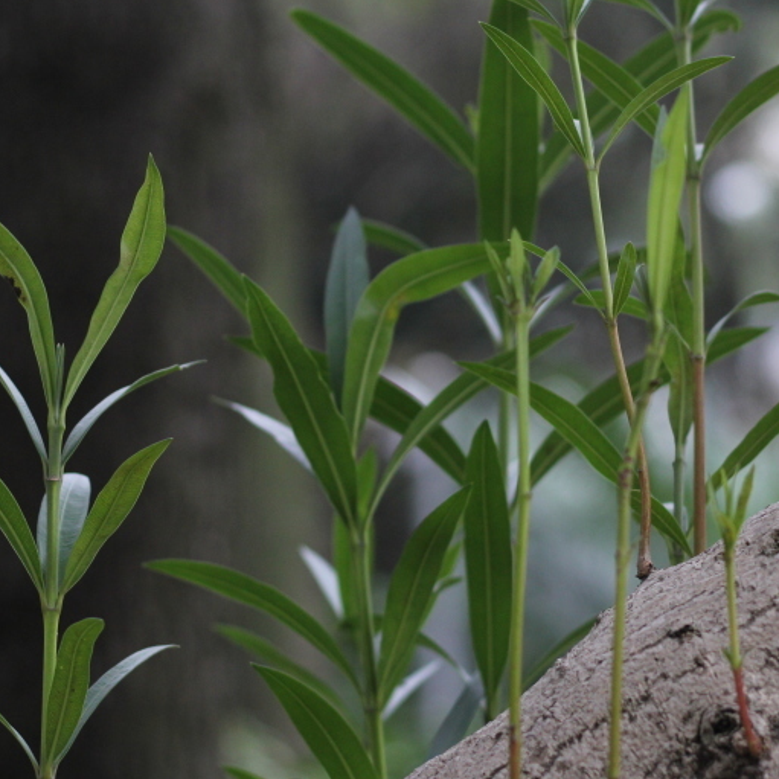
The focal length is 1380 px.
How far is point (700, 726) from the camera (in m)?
0.329
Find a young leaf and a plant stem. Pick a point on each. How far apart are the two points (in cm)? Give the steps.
Young leaf: pixel (488, 560), depth: about 42.8 cm
Plant stem: pixel (609, 299), depth: about 34.1 cm
Difference in the image plane: about 8.0 cm
Depth difference = 42.8 - 34.1 = 8.7 cm
Distance = sqrt(difference in the image plane^2 + depth difference^2) = sqrt(8.0^2 + 8.7^2) = 11.8 cm
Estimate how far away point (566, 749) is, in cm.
34.3
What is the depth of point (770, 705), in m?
0.328
